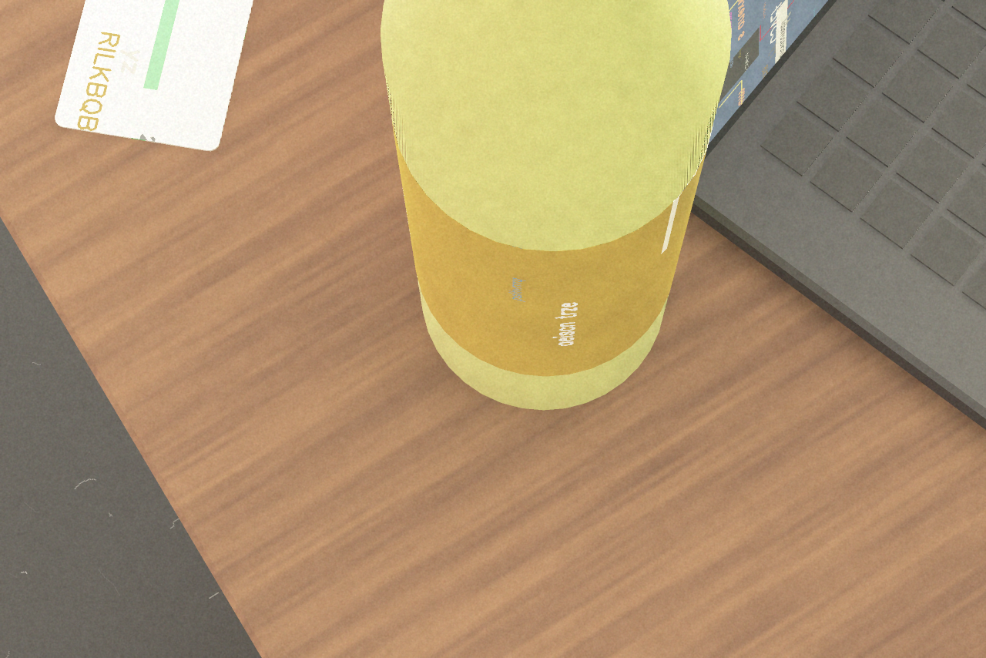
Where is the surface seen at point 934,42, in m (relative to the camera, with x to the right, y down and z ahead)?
(0.139, -0.090, 0.593)

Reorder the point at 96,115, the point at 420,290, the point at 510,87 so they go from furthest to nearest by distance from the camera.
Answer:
the point at 96,115, the point at 420,290, the point at 510,87

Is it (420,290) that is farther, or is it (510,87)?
(420,290)

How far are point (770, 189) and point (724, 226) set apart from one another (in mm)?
18

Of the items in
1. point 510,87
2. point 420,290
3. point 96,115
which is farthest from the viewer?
point 96,115

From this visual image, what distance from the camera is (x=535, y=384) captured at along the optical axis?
54.6cm

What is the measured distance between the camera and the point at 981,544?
561 millimetres

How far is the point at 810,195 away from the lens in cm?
58.0

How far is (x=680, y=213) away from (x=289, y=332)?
0.17 m

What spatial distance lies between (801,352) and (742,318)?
0.068 ft

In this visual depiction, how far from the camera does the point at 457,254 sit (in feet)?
1.50

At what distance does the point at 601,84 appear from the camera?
0.37m

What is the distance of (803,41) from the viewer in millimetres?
595

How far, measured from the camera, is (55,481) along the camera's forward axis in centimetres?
144.2

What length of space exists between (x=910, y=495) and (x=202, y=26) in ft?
0.88

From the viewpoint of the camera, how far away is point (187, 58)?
0.61 m

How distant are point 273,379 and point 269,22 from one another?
120 millimetres

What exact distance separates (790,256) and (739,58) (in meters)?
0.06

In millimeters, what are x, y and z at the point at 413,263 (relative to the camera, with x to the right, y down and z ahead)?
(-25, -20, 588)

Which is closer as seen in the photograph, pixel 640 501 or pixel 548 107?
pixel 548 107

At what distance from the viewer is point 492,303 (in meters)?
0.48

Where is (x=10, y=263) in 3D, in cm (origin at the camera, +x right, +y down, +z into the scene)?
(-38.3, -5.2, 149.3)
